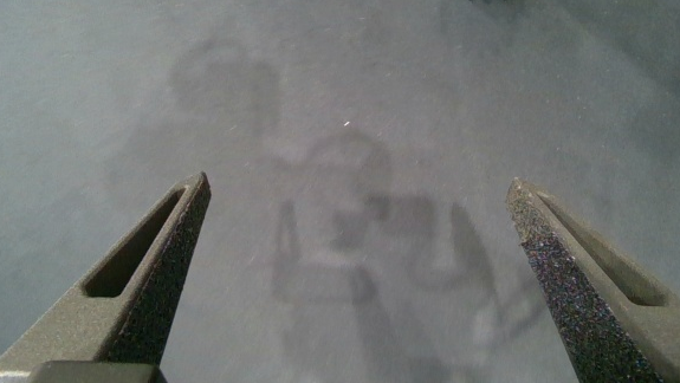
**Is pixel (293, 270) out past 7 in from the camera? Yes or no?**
Yes.

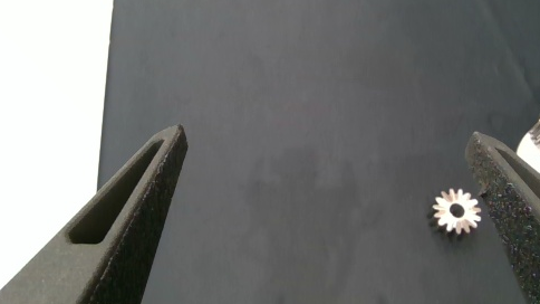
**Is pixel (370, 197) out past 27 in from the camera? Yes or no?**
No.

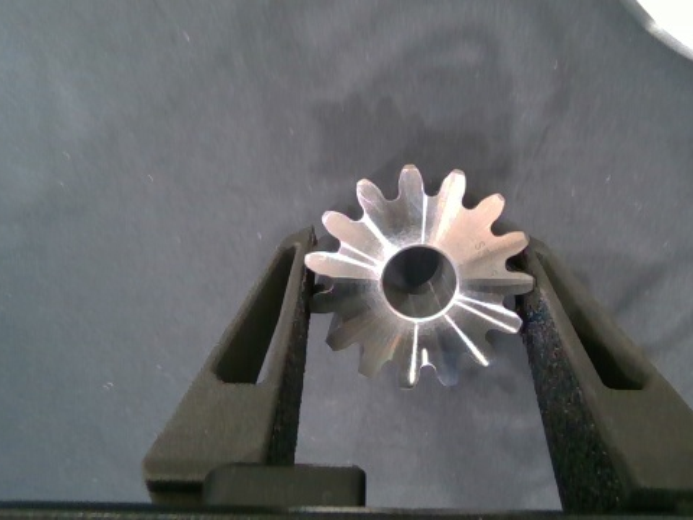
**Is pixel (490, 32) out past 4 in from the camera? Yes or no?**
Yes.

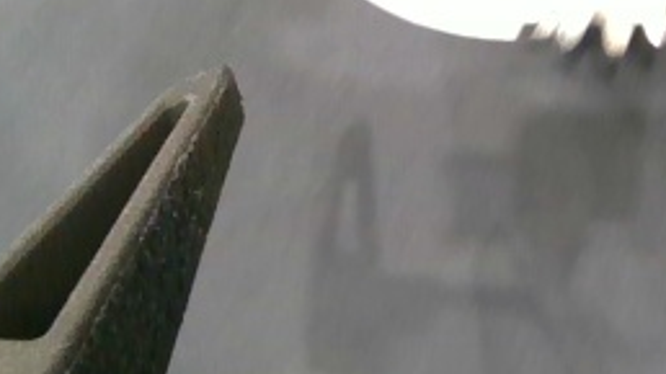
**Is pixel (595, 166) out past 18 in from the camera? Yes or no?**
No.

